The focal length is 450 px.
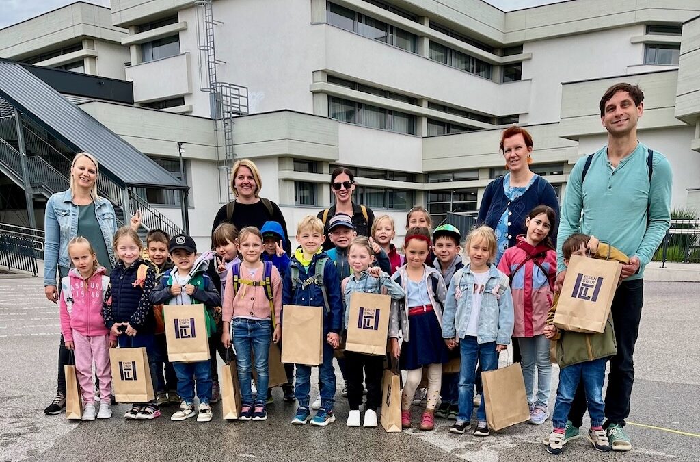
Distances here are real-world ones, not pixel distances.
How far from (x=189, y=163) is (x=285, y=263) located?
1641 cm

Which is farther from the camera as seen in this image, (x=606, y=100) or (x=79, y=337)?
(x=79, y=337)

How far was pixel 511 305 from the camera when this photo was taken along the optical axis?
3.49 meters

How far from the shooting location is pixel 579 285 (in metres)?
3.02

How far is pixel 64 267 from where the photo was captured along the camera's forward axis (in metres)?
4.07

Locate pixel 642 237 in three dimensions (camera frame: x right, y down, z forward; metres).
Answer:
(1.96, 0.04, 3.05)

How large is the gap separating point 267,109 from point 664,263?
52.5 feet

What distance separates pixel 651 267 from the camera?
39.1 feet

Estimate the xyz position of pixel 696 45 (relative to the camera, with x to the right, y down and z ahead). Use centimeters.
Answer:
(1232, -658, 1612)

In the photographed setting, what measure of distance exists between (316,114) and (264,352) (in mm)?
16630

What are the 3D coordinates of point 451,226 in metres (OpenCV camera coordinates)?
(0.88, -0.04, 3.94)

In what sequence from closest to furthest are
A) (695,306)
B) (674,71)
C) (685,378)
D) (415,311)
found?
(415,311), (685,378), (695,306), (674,71)

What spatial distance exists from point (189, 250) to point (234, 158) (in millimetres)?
15877

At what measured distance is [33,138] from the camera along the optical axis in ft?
50.2

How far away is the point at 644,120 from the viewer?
60.2 ft

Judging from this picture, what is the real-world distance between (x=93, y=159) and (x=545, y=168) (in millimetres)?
22609

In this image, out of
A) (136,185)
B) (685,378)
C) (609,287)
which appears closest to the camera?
(609,287)

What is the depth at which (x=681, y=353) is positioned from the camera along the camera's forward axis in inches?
219

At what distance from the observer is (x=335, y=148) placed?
64.8 feet

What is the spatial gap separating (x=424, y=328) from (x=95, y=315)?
2793 mm

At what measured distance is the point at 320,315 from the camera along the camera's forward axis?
3645mm

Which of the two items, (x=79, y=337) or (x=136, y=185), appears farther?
(x=136, y=185)

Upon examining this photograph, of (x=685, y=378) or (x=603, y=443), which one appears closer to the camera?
(x=603, y=443)
